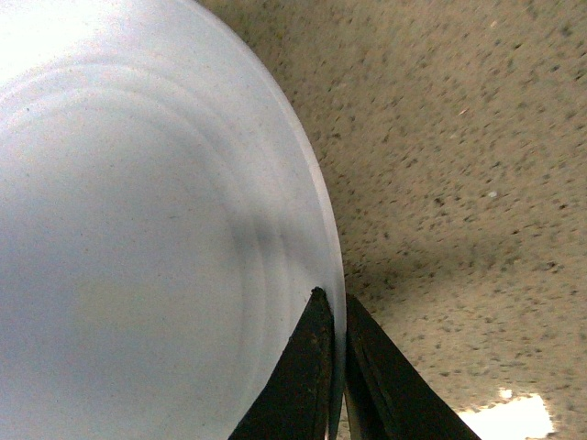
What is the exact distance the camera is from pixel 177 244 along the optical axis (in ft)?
0.419

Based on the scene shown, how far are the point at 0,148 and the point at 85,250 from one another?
59mm

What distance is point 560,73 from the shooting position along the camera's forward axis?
143mm

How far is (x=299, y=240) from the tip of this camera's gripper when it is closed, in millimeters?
23

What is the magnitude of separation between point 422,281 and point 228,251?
0.250 feet

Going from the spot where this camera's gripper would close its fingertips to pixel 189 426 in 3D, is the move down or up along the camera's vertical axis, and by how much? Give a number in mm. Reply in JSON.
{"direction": "down", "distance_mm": 46}

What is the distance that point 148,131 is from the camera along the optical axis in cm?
13.4

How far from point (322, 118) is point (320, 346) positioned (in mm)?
103

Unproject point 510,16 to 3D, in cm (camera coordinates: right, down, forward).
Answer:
(8.8, -8.5, 14.7)

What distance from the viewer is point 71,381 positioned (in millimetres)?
132

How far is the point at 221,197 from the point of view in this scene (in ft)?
0.420

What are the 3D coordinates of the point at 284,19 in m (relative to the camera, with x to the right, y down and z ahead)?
(-0.004, -0.091, 0.160)

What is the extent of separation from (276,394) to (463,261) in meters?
0.105

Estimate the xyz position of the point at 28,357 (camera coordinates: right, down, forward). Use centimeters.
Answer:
(-10.0, 5.0, 13.6)

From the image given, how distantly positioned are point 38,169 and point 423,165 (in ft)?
0.501

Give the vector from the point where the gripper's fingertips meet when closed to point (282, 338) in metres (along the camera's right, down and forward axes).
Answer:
(-0.012, 0.014, 0.016)

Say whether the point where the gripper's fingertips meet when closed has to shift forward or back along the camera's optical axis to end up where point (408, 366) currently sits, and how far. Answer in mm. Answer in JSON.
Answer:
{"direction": "back", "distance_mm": 28}

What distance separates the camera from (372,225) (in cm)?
14.7

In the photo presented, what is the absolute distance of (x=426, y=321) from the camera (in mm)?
142

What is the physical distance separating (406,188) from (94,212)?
12.1 centimetres

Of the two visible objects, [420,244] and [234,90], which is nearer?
[234,90]

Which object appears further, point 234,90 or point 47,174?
point 47,174

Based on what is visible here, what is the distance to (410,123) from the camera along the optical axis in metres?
0.150

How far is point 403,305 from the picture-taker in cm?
14.3
